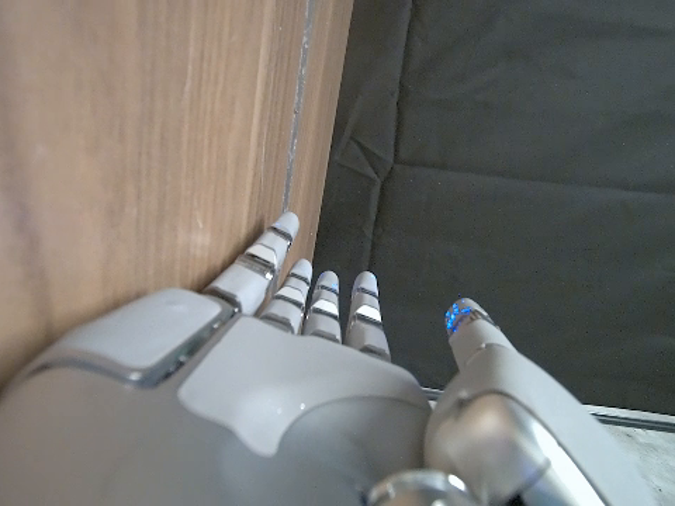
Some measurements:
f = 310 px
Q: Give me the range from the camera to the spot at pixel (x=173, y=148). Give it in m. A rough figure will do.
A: 0.07 metres
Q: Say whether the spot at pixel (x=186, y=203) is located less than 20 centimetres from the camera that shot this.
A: Yes
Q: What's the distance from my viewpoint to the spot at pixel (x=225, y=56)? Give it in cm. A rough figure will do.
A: 9 centimetres
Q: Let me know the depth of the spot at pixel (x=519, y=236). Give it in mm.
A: 506 millimetres
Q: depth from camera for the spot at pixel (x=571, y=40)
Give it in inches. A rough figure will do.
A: 17 inches
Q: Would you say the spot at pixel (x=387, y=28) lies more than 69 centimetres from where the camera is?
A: No
